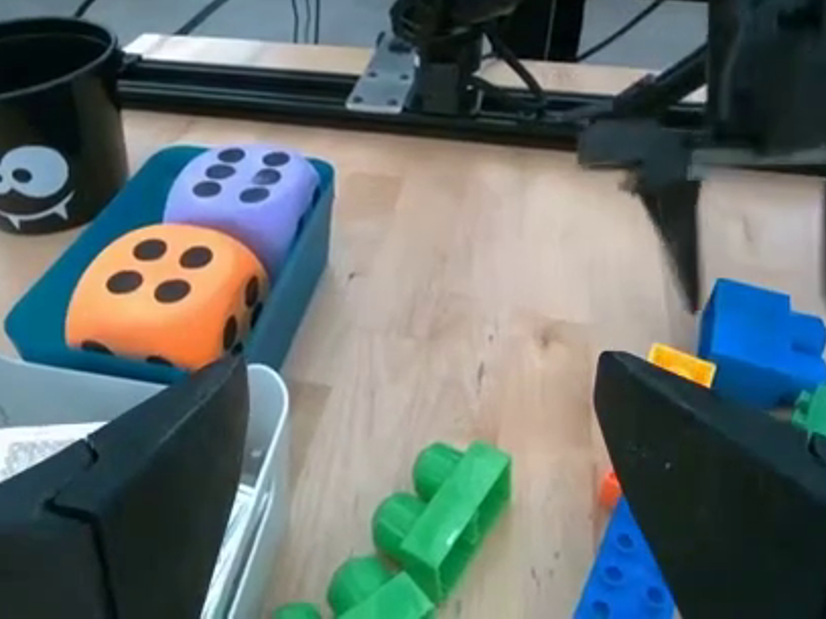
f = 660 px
Taken left-right from the claw, the orange dotted cube near (167, 297) is located 0.100 m to the left.
The approach depth from the fingertips to the orange dotted cube near (167, 297) is about 0.186 m.
